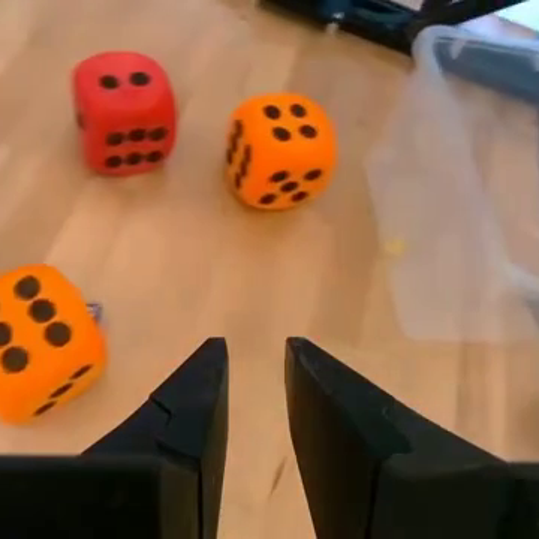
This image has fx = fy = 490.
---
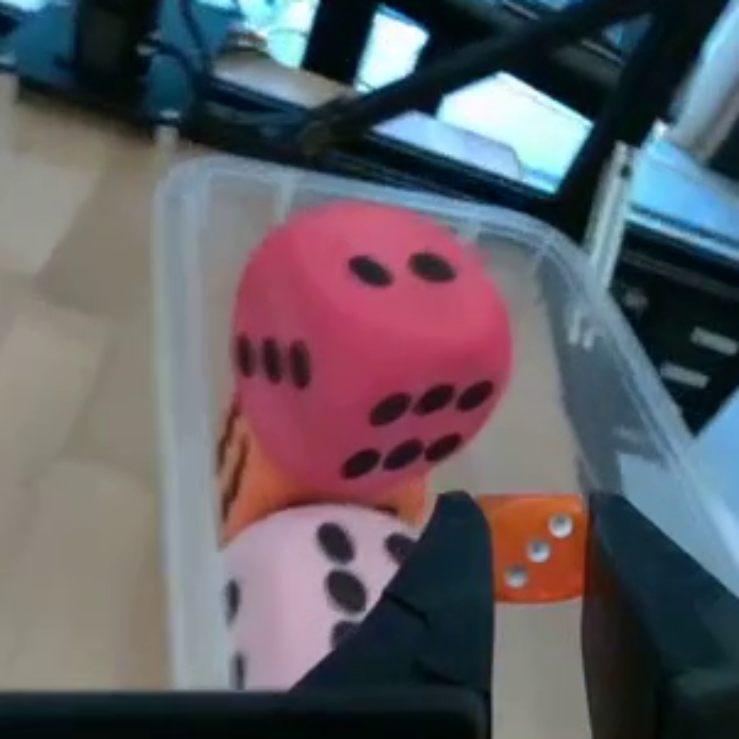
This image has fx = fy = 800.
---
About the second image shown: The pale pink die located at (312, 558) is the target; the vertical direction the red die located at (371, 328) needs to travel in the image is down.
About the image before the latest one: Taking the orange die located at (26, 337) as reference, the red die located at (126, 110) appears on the right side in the photo.
